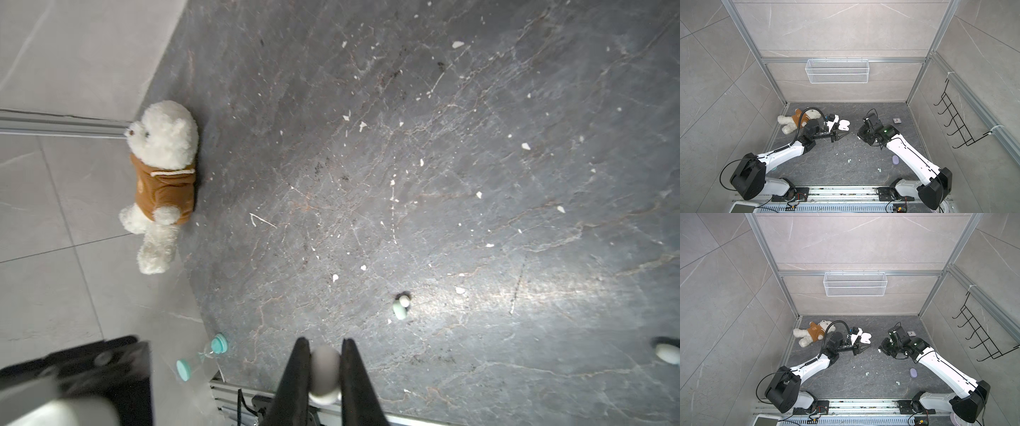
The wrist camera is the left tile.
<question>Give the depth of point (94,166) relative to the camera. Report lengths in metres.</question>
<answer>Depth: 0.631 metres.</answer>
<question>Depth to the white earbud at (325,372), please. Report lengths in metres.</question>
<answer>About 0.093 metres from the camera.</answer>
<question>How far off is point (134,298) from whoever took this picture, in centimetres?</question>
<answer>Maybe 61.2 centimetres.</answer>
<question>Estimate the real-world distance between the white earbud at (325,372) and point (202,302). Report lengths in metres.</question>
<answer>Approximately 0.632 metres.</answer>
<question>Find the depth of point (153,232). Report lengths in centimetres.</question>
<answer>It's 48.7 centimetres away.</answer>
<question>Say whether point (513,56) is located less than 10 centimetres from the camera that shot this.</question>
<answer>nope</answer>
